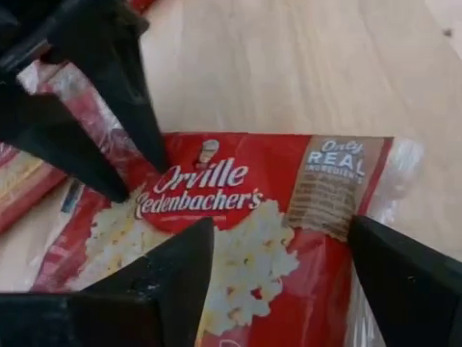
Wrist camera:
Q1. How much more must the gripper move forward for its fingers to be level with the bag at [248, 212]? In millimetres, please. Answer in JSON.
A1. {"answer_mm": 16}

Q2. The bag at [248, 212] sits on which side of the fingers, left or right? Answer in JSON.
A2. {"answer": "left"}

